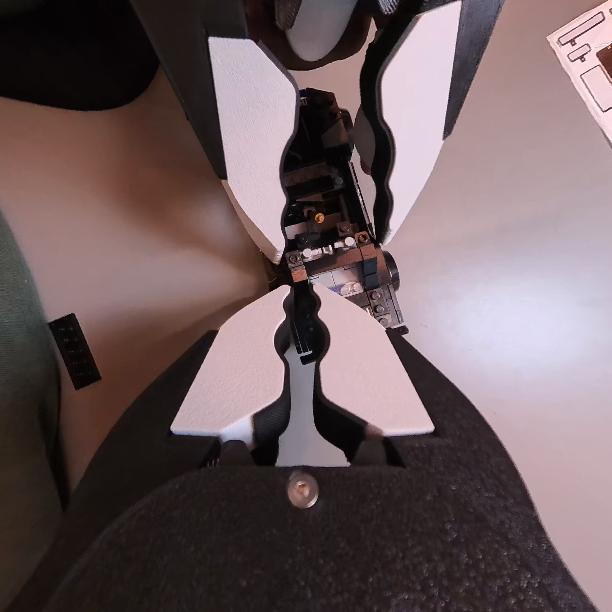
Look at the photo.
Q1. The point at 246,72 is less than 3.8cm from camera, true? True or false?
A1. False

Q2. What's the as-the-crow-flies distance from the point at 21,516 to the point at 84,261? (in centimeters) No need to be exact.
A2. 14cm or so.

Q3. I'd like the distance from the camera to the point at 607,219. (in centimeters) No need to be exact.
A3. It's 19cm away.

Q4. So how far away from us is the point at 280,20 in this picture? (in centimeters) No need to be exact.
A4. 8cm or so.

Q5. What is the direct line distance between the point at 28,250 and the point at 280,20? (in centimeters) No need to be exact.
A5. Best guess: 21cm.

Q6. How far back is the point at 21,516 relative to the point at 453,424, as seen by the camera? (in centimeters) No need to be exact.
A6. The gap is 6cm.

Q7. Depth reading at the point at 84,261? (in centimeters) No need to be exact.
A7. It's roughly 18cm from the lens.

